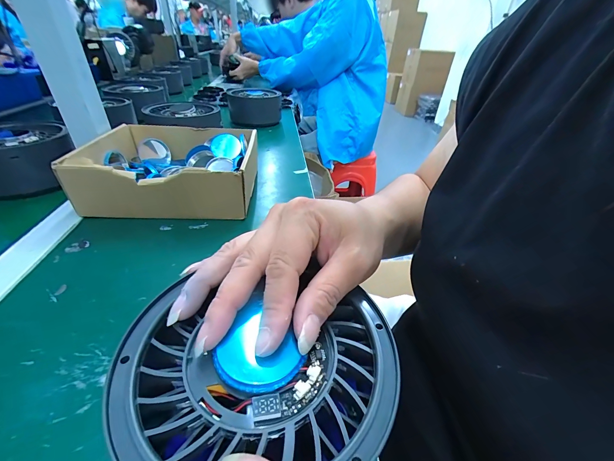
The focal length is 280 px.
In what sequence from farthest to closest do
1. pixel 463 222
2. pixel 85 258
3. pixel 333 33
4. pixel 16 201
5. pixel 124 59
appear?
pixel 124 59, pixel 333 33, pixel 16 201, pixel 85 258, pixel 463 222

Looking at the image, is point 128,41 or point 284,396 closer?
point 284,396

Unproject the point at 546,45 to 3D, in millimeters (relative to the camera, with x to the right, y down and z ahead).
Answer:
(152, -117, 177)

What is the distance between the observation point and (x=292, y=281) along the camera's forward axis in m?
0.149

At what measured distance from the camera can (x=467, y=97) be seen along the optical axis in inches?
9.07

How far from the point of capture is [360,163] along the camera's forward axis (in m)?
1.394

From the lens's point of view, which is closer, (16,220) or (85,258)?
(85,258)

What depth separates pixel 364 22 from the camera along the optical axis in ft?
3.494

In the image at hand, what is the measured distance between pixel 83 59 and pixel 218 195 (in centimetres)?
25.9

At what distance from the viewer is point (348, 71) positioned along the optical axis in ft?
3.881

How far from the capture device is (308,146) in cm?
120.9

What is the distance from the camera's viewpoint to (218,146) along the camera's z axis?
1.416 feet

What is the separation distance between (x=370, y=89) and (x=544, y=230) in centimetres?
123.8

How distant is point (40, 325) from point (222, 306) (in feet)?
0.634

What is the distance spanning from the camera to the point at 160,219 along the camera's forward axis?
35.5cm

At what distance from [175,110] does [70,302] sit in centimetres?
42.1

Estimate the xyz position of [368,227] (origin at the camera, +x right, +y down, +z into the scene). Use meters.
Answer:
(0.041, -0.002, 0.183)

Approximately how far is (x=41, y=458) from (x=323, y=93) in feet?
4.364

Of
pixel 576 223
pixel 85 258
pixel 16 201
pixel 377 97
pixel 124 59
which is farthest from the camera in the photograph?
pixel 124 59

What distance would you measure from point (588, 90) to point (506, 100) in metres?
0.051

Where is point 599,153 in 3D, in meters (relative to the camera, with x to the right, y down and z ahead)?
(0.134, -0.035, 0.128)

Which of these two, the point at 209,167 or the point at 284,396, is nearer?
the point at 284,396

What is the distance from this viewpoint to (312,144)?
48.00 inches
